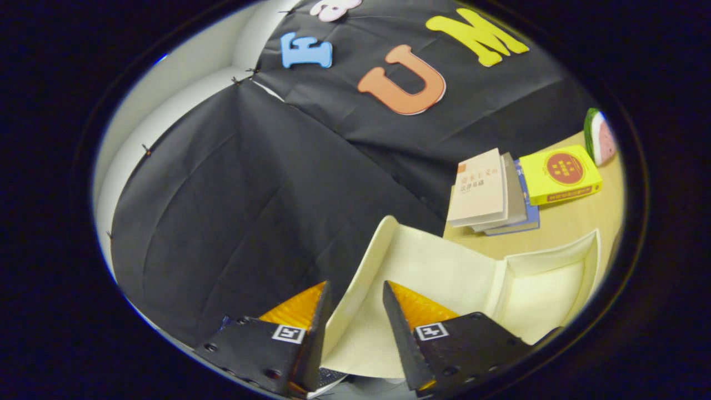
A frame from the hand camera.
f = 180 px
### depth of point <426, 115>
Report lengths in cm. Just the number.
64

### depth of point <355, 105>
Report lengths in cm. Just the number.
76

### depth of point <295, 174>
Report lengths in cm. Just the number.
84

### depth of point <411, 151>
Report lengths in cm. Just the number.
80

